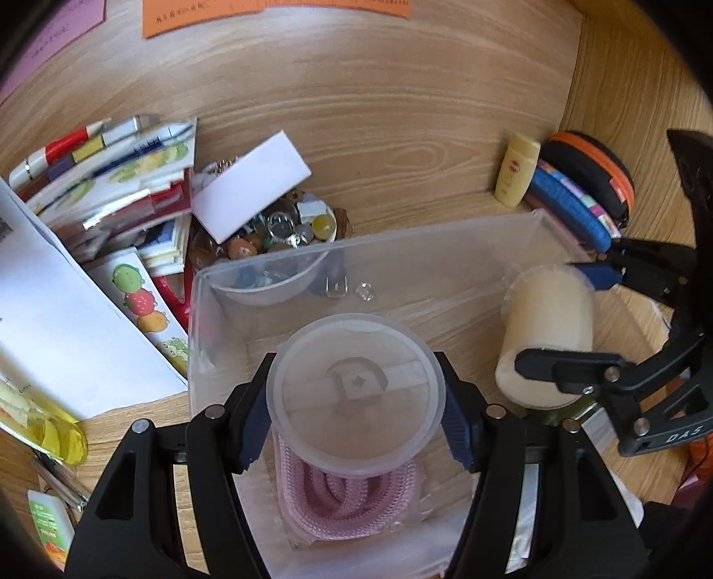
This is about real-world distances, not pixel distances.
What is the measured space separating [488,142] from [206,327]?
0.355m

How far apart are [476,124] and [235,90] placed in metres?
0.257

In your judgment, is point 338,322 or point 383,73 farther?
point 383,73

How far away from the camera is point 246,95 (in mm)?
153

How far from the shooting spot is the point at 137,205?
3.23 inches

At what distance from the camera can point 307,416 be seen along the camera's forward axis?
0.080 meters

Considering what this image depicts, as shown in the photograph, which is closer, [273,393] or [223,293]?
[273,393]

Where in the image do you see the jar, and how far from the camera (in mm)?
(546, 334), 106 mm

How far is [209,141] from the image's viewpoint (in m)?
0.164

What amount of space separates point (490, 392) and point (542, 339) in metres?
0.078

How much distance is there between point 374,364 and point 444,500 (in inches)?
4.35

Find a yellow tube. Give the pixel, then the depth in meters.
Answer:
[517, 169], 0.279 meters

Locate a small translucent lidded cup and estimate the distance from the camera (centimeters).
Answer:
[355,392], 8.7 centimeters

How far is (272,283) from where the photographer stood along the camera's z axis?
15.7cm

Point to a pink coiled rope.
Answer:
(352, 503)

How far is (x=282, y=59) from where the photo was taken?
0.143m

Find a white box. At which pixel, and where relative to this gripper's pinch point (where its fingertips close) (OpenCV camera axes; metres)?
(250,182), offset (-0.060, -0.095, 0.009)

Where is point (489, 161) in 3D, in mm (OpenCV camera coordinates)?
(177, -170, 307)

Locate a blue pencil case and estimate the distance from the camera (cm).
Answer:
(571, 200), 24.8 cm

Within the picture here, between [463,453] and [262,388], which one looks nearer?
[463,453]

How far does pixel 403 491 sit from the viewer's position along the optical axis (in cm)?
10.5

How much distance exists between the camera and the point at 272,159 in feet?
0.452

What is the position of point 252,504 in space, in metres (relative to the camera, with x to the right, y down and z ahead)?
(-0.061, 0.127, 0.115)
